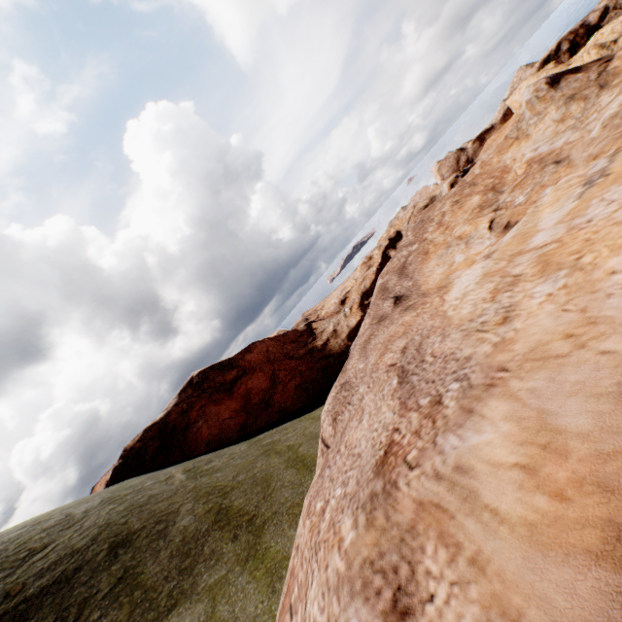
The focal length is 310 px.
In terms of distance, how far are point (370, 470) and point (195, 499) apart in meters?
10.2

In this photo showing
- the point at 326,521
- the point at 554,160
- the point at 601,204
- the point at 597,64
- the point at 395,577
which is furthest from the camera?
the point at 597,64

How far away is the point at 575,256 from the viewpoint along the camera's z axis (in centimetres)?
696

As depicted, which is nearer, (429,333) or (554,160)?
(429,333)

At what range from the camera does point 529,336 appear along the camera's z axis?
20.4ft

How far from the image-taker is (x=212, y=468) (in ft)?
53.8

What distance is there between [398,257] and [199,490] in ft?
61.4

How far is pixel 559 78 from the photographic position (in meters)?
20.4

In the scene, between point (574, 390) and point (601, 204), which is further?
point (601, 204)

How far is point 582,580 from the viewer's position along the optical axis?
2.98 metres

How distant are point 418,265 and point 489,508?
16478 mm

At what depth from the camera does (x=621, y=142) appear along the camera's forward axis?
10742mm

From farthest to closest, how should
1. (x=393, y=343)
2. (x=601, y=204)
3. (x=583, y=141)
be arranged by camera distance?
(x=583, y=141), (x=393, y=343), (x=601, y=204)

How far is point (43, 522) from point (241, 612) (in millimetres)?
13718

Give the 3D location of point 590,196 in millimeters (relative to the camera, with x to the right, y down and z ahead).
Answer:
(7223, -2952, 8039)

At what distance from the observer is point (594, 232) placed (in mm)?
7020

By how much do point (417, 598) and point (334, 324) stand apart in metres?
32.5

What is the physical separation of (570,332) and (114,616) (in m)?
13.9

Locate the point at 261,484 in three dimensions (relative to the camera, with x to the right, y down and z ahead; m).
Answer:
(-1.95, 6.90, 12.37)

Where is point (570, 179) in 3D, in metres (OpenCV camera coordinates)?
(7.75, -3.94, 9.30)

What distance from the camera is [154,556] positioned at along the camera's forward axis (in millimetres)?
10641

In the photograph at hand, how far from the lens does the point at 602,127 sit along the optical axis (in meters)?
13.4

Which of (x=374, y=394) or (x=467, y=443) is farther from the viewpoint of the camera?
(x=374, y=394)
